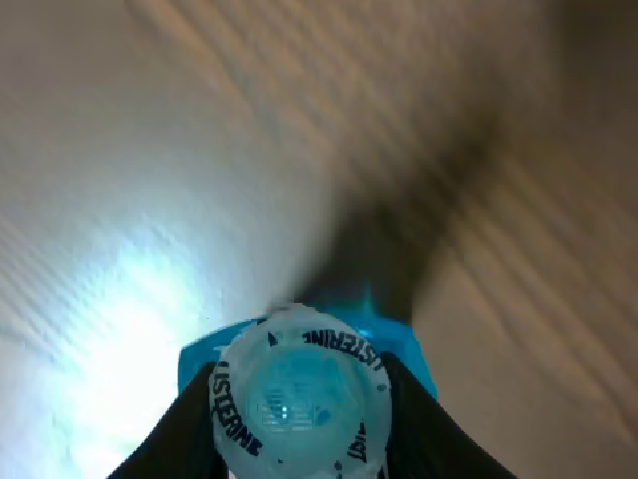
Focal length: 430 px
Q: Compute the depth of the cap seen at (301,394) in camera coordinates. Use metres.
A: 0.072 m
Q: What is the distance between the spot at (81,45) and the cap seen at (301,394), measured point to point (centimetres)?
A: 22.7 cm
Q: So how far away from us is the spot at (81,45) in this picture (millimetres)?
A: 216 mm
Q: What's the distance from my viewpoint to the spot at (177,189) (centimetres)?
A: 22.8 cm
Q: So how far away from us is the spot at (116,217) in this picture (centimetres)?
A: 23.1 cm
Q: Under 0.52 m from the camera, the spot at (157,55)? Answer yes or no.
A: yes
